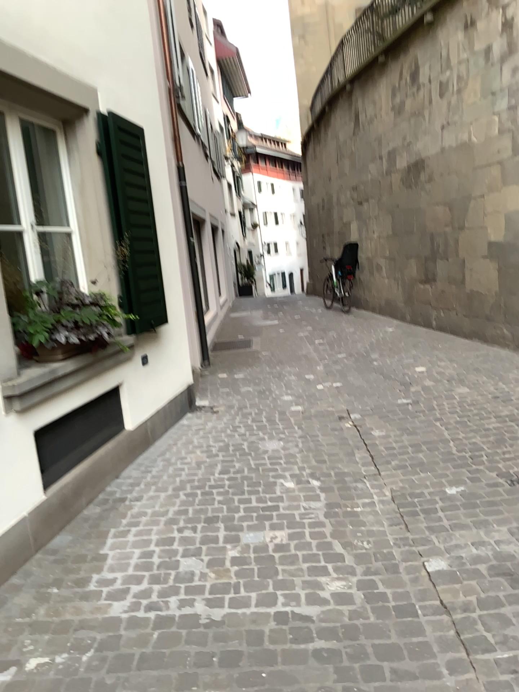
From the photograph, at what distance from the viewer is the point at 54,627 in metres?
2.33

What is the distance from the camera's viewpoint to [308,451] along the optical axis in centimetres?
411

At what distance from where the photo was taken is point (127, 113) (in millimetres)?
4371

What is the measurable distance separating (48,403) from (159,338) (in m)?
1.71

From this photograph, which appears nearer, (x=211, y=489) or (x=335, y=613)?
(x=335, y=613)

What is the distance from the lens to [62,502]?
10.6 feet

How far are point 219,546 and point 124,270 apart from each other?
207cm

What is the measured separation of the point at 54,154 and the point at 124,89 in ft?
3.37

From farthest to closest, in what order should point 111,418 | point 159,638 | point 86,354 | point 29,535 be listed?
point 111,418 > point 86,354 > point 29,535 > point 159,638

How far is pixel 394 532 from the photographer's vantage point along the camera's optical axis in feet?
9.56

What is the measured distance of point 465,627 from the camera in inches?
87.0

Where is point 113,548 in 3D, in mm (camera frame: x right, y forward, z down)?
(-737, 2893, 1027)

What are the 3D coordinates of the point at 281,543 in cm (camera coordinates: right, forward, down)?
(10, 288, 99)

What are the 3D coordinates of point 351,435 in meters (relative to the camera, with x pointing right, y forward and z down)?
(0.69, 4.38, 0.69)

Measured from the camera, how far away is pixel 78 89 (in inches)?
142

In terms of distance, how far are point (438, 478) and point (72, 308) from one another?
2369mm

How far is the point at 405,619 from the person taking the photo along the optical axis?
2277mm

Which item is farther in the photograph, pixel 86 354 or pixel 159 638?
pixel 86 354

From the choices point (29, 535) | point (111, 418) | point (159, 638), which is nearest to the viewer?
point (159, 638)

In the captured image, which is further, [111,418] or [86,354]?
[111,418]

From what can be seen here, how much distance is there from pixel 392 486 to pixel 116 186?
2.71m

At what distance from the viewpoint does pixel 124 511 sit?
330cm

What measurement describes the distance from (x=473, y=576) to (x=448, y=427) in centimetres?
191
